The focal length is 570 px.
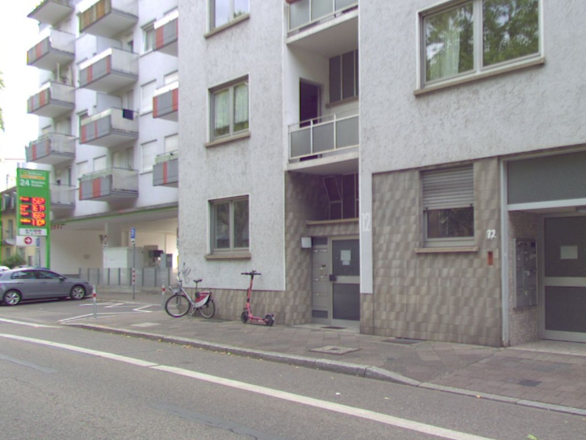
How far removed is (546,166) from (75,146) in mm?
31260

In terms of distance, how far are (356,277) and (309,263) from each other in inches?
58.4

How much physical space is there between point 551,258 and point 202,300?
874 centimetres

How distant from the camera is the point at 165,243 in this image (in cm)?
4453

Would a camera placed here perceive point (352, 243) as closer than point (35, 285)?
Yes

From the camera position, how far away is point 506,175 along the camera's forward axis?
926 cm

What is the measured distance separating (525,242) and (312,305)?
554cm

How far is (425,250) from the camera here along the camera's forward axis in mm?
10205

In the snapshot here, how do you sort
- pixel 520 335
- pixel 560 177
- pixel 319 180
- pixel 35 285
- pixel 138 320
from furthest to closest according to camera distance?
pixel 35 285 > pixel 138 320 > pixel 319 180 > pixel 520 335 > pixel 560 177

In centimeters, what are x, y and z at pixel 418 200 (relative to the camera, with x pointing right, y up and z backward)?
(233, 35, -1044)

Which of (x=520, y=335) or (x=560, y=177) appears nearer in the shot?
(x=560, y=177)

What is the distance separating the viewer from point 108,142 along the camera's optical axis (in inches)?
1189

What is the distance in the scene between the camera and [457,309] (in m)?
9.64

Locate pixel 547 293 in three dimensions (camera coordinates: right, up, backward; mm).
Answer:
(4527, -1264, -9751)

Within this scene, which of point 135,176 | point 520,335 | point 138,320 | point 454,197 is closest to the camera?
point 520,335

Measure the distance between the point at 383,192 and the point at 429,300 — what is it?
2.25 metres

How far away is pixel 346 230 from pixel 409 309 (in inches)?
109

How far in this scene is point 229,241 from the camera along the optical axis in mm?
14918

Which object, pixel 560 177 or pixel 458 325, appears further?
pixel 458 325

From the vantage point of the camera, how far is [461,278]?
9.65 m

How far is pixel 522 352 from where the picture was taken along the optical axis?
860 centimetres

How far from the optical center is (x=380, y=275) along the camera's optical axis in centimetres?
1102

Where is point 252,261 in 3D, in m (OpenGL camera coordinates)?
(-0.95, -0.98, -14.01)
